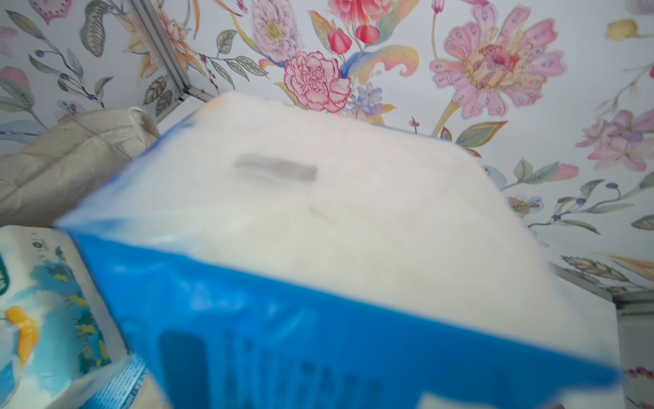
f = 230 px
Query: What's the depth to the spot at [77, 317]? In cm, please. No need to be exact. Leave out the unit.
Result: 18
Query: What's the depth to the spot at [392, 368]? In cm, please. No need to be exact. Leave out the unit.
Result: 7
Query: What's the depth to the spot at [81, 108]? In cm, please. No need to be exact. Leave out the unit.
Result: 52
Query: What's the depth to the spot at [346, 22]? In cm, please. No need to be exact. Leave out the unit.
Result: 37
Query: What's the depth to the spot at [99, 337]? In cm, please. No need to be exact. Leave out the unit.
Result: 19
